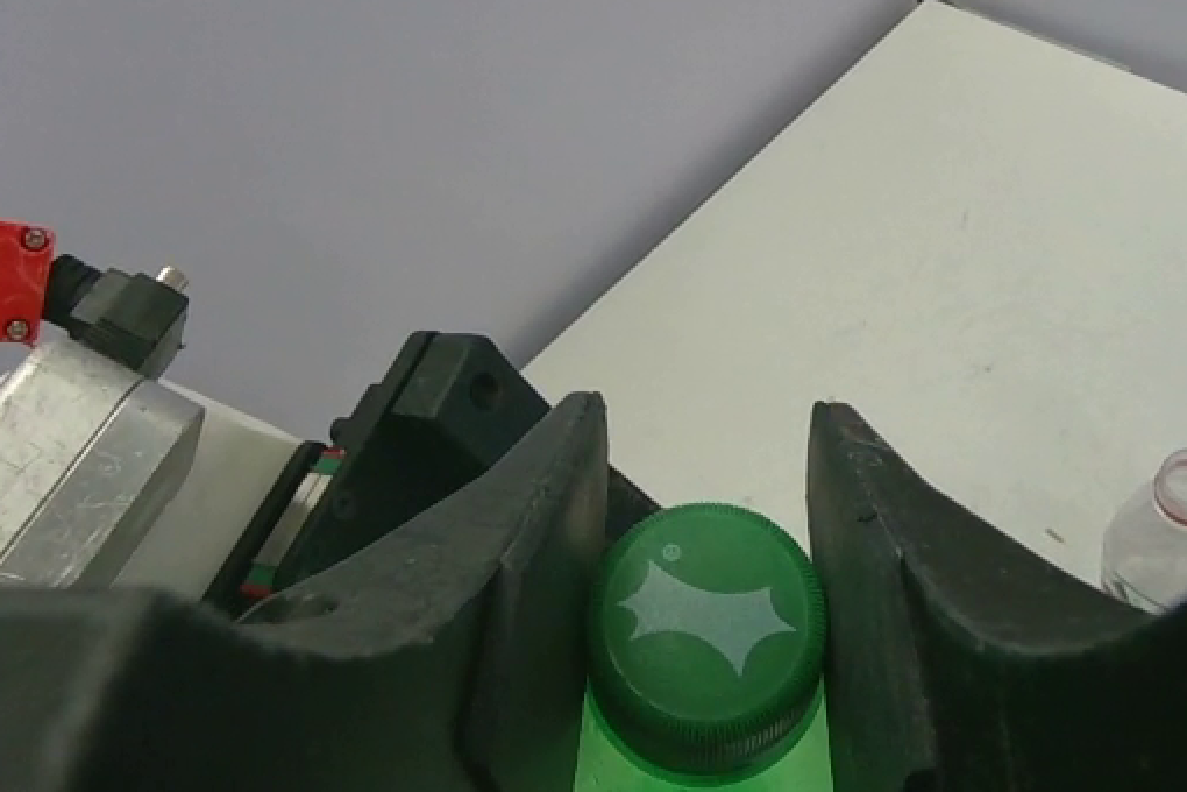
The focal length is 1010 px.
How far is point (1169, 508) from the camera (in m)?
0.431
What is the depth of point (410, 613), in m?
0.071
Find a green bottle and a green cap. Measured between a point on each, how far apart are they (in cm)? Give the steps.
Green bottle: pixel (701, 767), depth ≈ 11.4 cm
Green cap: pixel (708, 618), depth ≈ 11.7 cm
Gap in the image plane ≈ 1.6 cm
Depth gap = 11.7 - 11.4 = 0.3 cm
Straight-line distance = sqrt(gap in the image plane^2 + depth gap^2) = sqrt(1.6^2 + 0.3^2) = 1.6 cm
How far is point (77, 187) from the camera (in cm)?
53.3
